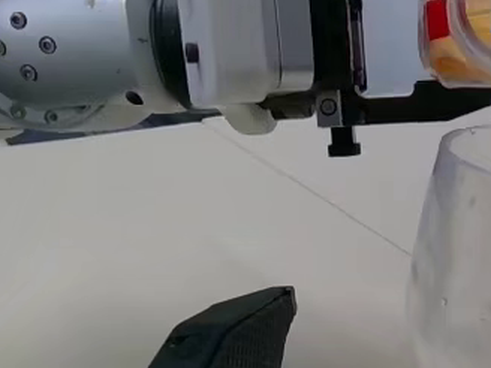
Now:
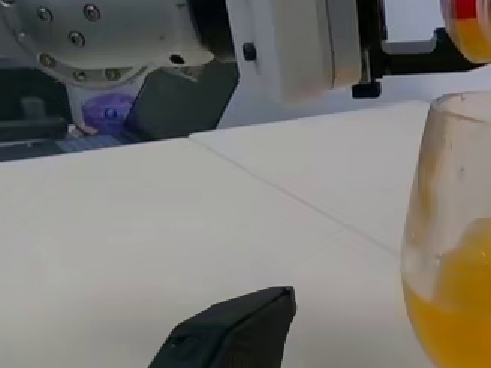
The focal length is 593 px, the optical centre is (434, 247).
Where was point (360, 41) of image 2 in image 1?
moved
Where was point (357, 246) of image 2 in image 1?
[366, 244]
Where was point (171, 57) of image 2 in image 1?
moved
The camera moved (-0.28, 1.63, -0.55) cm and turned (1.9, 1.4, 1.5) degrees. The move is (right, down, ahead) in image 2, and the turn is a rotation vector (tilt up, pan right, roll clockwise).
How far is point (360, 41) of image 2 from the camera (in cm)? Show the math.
In image 1: it moved, so can't triangulate
Depth by eye ≈ 18.3 cm
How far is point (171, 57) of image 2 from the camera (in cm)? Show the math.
In image 1: it moved, so can't triangulate
Depth by eye ≈ 22.6 cm
